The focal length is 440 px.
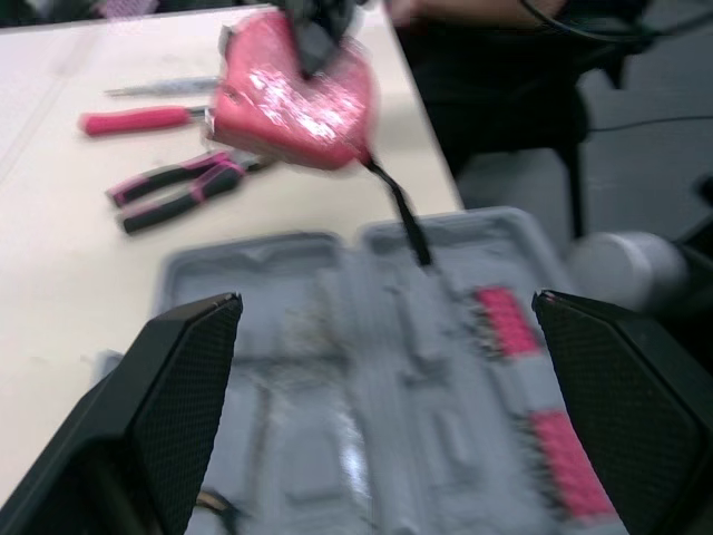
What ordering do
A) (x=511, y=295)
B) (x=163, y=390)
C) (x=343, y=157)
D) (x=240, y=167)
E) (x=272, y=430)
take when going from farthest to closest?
(x=240, y=167) → (x=511, y=295) → (x=272, y=430) → (x=343, y=157) → (x=163, y=390)

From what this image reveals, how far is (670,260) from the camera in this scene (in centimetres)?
33.5

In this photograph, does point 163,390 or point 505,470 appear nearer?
point 163,390

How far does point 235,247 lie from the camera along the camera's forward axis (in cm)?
29.1

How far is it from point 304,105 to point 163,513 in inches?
6.32

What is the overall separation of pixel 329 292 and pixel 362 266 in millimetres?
28

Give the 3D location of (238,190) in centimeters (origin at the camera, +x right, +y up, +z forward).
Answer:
(-9.6, 6.3, 35.9)

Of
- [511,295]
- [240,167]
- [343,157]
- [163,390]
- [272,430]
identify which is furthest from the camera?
[240,167]

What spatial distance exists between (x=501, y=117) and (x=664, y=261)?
574mm

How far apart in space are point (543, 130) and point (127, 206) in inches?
31.06

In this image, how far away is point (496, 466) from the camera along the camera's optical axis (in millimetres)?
201

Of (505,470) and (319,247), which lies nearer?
(505,470)

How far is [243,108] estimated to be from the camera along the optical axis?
0.585ft

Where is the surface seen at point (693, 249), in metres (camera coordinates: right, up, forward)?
(0.269, 0.014, 0.343)

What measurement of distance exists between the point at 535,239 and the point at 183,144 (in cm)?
32.2

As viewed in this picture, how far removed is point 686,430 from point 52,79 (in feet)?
2.21

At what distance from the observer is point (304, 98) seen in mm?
186

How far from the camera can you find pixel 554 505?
0.19m

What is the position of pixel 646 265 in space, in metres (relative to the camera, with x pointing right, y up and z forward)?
(0.228, 0.001, 0.338)

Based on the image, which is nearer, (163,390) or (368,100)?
(163,390)

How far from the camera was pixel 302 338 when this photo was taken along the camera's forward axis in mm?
254

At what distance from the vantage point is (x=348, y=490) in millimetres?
202

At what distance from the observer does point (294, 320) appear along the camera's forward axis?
26.4 centimetres
